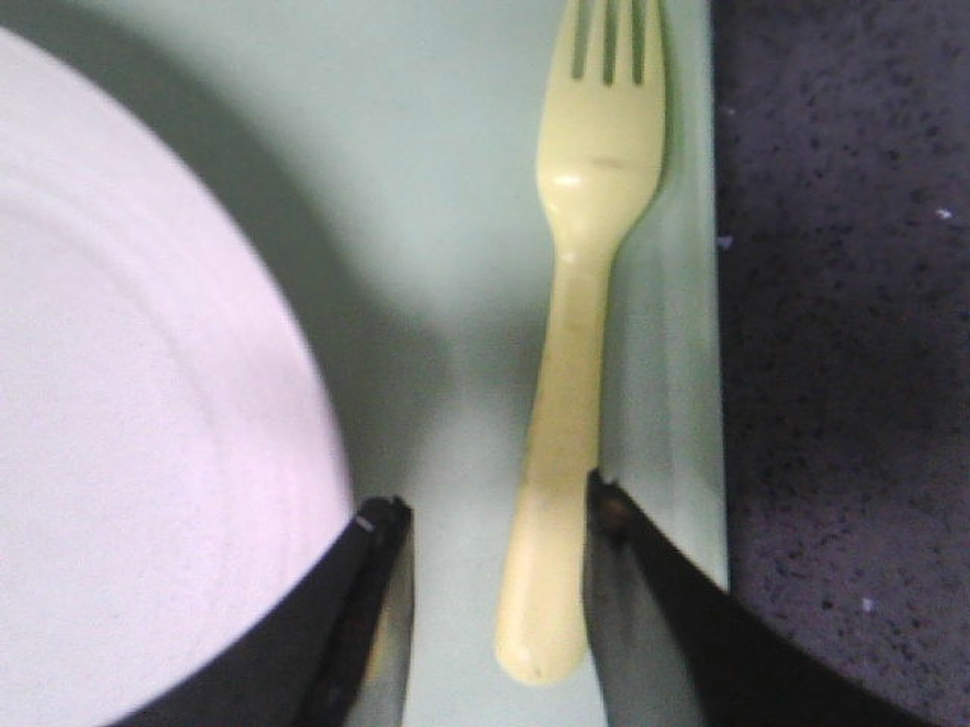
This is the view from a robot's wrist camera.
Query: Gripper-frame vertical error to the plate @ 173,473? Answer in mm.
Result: down: 20
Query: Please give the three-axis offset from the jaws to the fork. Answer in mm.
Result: right: 22, then up: 57, then forward: 63
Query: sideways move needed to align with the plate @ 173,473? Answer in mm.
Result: left: 76
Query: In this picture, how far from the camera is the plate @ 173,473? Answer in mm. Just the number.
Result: 179
